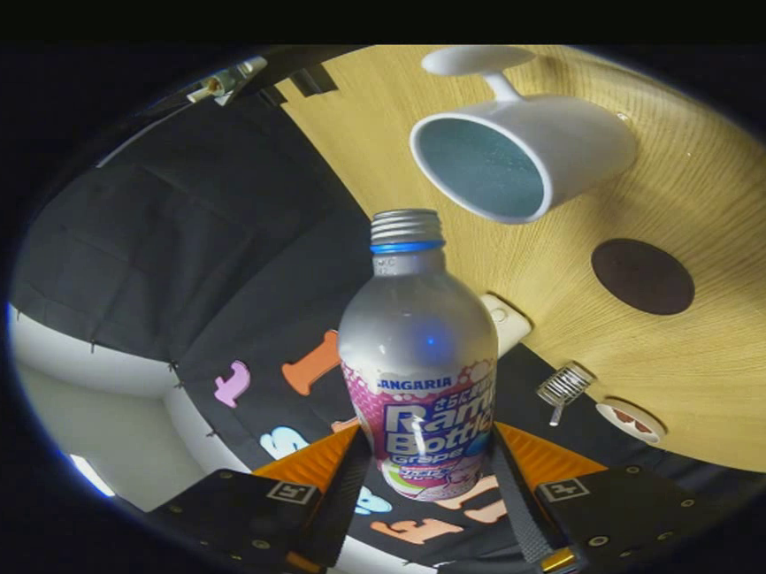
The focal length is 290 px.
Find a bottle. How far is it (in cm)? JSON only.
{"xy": [417, 339], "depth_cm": 8.7}
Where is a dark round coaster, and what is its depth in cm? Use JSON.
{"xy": [638, 270], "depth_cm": 14.3}
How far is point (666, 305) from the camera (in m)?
0.140
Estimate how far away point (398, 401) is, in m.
0.093
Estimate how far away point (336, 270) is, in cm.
66.1
